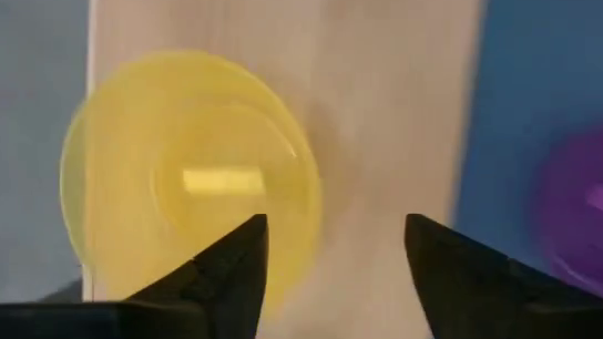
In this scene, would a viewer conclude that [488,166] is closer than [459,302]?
No

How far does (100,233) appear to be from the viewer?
0.731 ft

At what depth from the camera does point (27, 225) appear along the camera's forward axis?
1323 mm

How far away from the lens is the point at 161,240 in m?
0.21

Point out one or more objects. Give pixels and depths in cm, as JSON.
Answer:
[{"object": "yellow bowl", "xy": [192, 187], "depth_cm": 20.3}]

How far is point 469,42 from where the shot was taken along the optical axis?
161 mm

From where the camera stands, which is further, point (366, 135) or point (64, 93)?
point (64, 93)

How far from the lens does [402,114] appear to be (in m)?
0.17

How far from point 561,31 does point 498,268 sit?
0.19 meters

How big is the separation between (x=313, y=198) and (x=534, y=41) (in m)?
0.15

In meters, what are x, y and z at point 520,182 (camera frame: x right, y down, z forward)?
(0.125, 0.007, 0.202)

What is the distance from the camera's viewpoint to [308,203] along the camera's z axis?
0.611 ft

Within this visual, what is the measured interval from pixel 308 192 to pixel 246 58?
0.253 ft

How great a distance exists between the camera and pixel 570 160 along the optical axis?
0.20 metres

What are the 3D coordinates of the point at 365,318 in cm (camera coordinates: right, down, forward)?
(3.3, 7.6, 18.3)

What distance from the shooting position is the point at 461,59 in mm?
163
